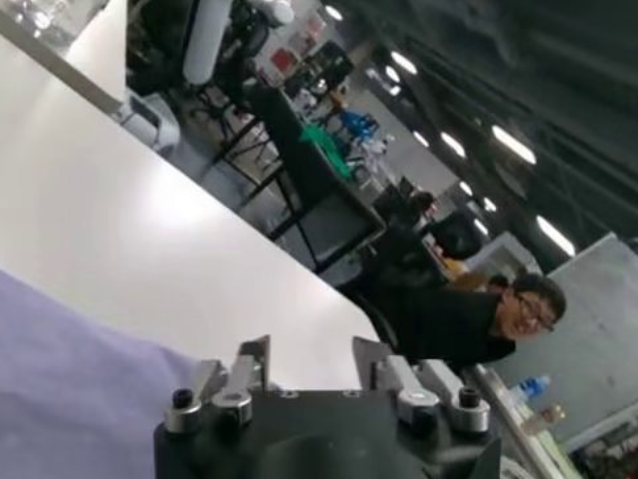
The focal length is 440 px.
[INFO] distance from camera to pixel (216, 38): 7 ft.
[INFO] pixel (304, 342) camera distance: 2 ft.
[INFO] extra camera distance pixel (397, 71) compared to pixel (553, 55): 5 ft.
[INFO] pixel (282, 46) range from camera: 16 ft.
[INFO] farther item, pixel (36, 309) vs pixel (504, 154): Pixel (504, 154).
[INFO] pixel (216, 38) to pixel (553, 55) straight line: 16 ft.
